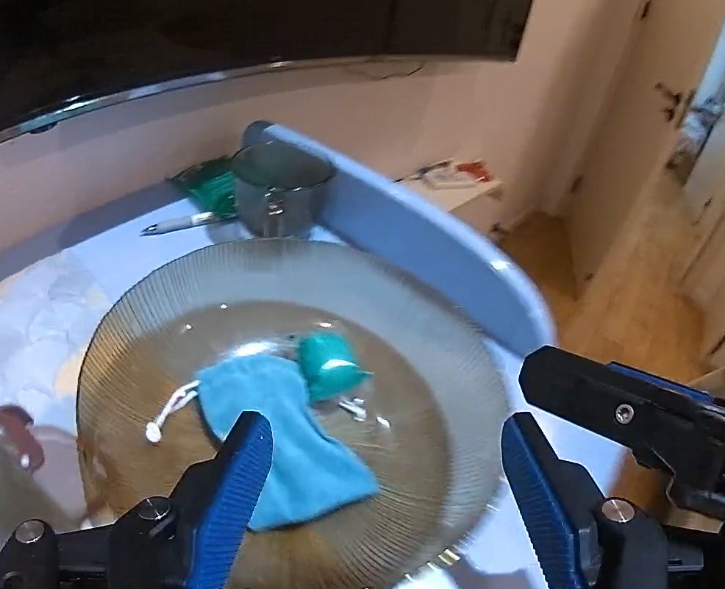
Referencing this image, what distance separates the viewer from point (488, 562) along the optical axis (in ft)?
0.842

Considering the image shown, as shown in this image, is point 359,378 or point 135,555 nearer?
point 135,555

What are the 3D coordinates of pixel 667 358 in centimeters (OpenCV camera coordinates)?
(133.1, 27.7, 164.2)

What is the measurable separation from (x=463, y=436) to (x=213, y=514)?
0.881 ft

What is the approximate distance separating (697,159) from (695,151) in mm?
128

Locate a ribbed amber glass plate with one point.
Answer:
[446, 348]

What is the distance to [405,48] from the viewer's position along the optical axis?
1.885 feet

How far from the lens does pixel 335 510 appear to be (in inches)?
10.50

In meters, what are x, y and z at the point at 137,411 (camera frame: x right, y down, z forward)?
(-0.153, 0.078, 0.272)

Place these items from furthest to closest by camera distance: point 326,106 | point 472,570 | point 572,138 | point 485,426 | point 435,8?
1. point 572,138
2. point 326,106
3. point 435,8
4. point 485,426
5. point 472,570

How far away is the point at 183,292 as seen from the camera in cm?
32.8

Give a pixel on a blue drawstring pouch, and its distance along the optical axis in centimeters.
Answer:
(284, 437), 28.3 centimeters

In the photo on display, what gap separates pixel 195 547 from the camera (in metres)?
0.067

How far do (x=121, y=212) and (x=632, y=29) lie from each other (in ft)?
7.395

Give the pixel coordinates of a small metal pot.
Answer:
(280, 187)

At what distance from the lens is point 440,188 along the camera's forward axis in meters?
1.048

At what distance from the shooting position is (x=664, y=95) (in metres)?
1.333

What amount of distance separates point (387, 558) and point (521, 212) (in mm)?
2125

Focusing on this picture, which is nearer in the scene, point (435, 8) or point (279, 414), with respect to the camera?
point (279, 414)

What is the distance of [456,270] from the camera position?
0.426 m
